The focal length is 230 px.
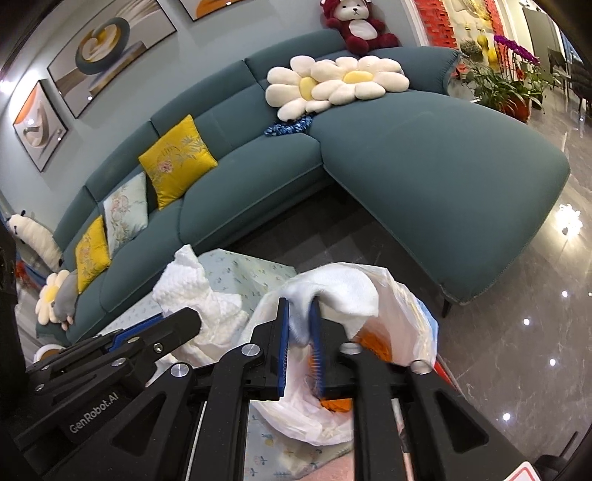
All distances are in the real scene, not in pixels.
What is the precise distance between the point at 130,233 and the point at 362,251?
1210 mm

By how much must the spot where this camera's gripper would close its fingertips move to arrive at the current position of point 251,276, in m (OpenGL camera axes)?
(-0.111, -0.031, -0.413)

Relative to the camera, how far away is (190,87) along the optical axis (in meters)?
1.076

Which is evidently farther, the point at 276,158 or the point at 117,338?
the point at 276,158

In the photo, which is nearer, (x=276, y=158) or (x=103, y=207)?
(x=276, y=158)

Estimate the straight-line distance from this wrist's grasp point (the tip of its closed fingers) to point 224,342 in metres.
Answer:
0.056

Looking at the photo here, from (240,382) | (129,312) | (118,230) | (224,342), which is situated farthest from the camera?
(118,230)

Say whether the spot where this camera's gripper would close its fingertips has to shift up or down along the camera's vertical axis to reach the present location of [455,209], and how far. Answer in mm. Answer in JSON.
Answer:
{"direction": "up", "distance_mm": 116}

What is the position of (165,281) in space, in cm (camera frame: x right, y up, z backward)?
(-9.1, -2.2, -13.8)

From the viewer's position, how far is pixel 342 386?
6.5 centimetres

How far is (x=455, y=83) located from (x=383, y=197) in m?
1.352

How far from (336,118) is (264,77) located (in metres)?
0.684

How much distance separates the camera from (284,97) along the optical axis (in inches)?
43.37

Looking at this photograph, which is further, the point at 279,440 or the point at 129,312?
the point at 129,312

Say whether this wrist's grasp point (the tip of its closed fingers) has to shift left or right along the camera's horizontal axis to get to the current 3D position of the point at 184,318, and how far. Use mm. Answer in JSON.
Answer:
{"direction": "left", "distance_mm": 67}

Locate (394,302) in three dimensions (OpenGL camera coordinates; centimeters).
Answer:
(13.3, -7.4, -28.8)

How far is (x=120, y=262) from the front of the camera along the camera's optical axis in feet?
3.213

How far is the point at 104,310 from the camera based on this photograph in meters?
0.920

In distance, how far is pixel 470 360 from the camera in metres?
0.481

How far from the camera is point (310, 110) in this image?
1.057 metres

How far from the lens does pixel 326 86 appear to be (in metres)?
1.014

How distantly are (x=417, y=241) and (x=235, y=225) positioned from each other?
2.275 feet

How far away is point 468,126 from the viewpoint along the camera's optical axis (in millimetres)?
493

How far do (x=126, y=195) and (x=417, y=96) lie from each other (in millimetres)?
1615

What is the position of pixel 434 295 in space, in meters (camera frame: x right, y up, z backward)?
(0.464, -0.157, -0.670)

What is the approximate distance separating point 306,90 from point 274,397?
1408 millimetres

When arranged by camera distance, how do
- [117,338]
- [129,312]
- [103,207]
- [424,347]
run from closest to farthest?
1. [117,338]
2. [424,347]
3. [129,312]
4. [103,207]
